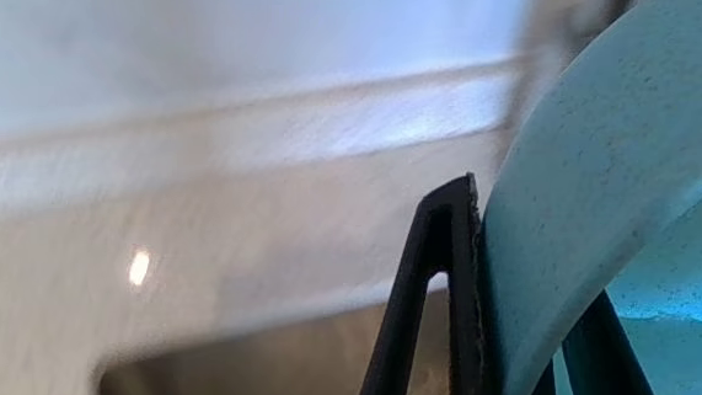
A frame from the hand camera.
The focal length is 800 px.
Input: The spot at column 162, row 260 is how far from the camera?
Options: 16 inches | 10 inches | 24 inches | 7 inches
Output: 16 inches
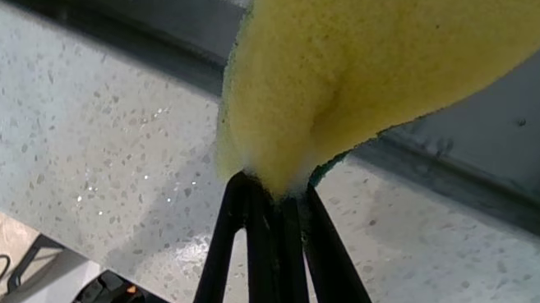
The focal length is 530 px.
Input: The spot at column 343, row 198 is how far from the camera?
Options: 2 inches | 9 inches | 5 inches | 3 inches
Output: 9 inches
